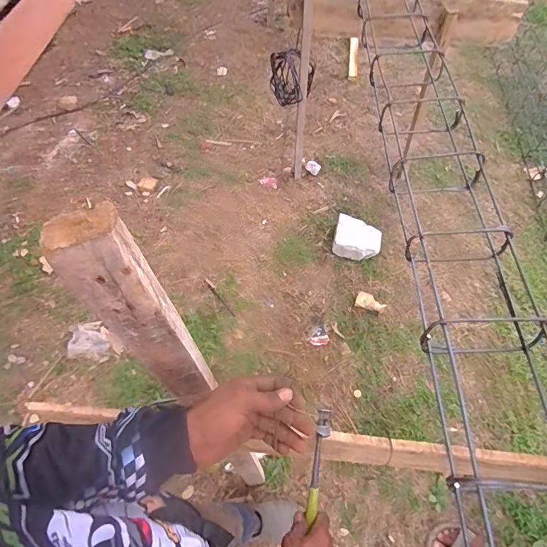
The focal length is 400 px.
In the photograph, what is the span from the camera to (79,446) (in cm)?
36.8

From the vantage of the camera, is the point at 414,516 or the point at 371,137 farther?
the point at 371,137

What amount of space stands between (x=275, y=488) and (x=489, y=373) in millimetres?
901

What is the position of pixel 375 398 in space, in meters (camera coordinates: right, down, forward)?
(0.370, 0.452, 1.431)

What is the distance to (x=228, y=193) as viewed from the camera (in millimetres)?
2009

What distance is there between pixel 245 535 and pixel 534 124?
244.5 cm

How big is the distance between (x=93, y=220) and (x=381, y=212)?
178.7 cm

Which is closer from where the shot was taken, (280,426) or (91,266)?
(91,266)

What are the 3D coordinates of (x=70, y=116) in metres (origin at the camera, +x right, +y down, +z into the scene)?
(-1.180, -0.912, 2.302)

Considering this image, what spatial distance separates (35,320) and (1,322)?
0.396 feet

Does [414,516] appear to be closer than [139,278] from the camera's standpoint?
No

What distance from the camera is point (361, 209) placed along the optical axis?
6.440 ft

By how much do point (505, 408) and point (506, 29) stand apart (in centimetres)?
142.4

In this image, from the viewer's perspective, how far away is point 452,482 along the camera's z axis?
53.6 centimetres

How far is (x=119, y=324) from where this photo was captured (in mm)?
377

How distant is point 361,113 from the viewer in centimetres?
238.5

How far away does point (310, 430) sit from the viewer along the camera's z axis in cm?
41.0

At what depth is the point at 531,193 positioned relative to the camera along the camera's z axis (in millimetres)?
1985

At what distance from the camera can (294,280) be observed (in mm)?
1747

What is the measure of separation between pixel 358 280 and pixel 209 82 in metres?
1.65

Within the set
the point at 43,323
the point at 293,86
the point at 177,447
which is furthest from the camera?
the point at 293,86

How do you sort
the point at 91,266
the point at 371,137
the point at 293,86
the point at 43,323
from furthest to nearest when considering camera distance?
1. the point at 371,137
2. the point at 293,86
3. the point at 43,323
4. the point at 91,266

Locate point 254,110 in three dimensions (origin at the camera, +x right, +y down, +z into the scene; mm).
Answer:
(-114, -990, 2410)
